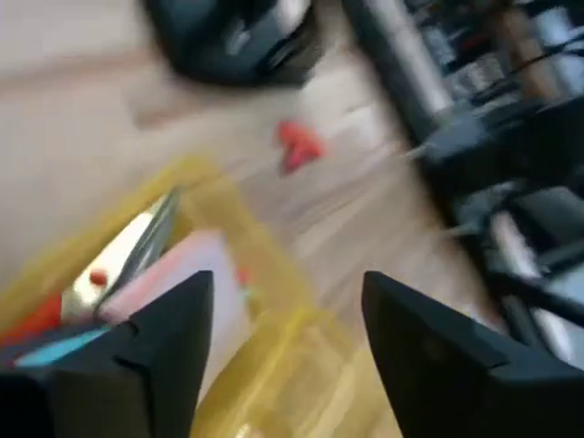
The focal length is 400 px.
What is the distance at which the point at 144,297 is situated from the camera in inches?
7.25

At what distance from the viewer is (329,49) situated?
0.439m

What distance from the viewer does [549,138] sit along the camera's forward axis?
16.36 inches

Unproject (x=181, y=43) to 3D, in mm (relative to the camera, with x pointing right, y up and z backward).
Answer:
(-79, 126, -277)

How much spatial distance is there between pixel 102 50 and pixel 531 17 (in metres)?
1.456

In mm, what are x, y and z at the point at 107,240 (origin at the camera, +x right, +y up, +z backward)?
(-103, -12, -211)

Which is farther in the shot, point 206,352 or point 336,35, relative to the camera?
point 336,35

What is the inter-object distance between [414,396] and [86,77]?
248mm

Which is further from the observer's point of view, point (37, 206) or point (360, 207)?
point (360, 207)

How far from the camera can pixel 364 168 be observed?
41.4 cm

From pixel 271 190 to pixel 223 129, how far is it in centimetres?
6.0

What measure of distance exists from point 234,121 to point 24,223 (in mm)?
170

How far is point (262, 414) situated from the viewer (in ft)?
0.800

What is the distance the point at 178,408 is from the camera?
0.073m

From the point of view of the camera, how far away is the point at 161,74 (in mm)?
273

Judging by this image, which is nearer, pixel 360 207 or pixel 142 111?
pixel 142 111

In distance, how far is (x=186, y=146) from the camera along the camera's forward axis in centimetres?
26.9

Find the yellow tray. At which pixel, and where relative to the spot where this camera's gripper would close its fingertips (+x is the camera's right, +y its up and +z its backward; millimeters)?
[275,364], offset (-12, -78, -153)
